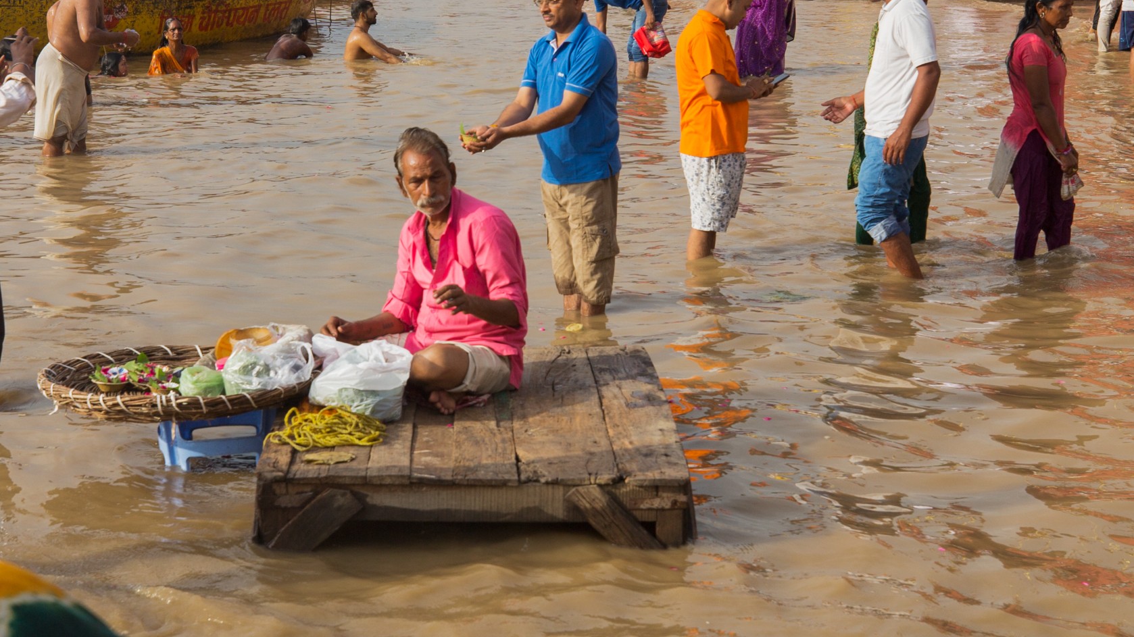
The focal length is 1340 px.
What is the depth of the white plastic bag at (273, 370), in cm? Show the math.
Opposite edges: (221, 371), (314, 358)
Real size ≈ 29.6 cm
Size in pixels = √((314 - 221)² + (371 - 358)²) = 94 px
Depth = focal length · real size / size in pixels = 1340 · 29.6 / 94 = 422.0 cm
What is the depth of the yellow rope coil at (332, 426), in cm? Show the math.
Opposite edges: (268, 434), (385, 430)
Real size ≈ 34.8 cm
Size in pixels = √((385 - 268)² + (434 - 430)²) = 117 px
Depth = focal length · real size / size in pixels = 1340 · 34.8 / 117 = 398.6 cm
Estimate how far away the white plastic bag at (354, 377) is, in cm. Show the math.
Opposite edges: (313, 338), (412, 359)
Real size ≈ 31.0 cm
Size in pixels = √((412 - 313)² + (359 - 338)²) = 101 px
Depth = focal length · real size / size in pixels = 1340 · 31.0 / 101 = 411.3 cm
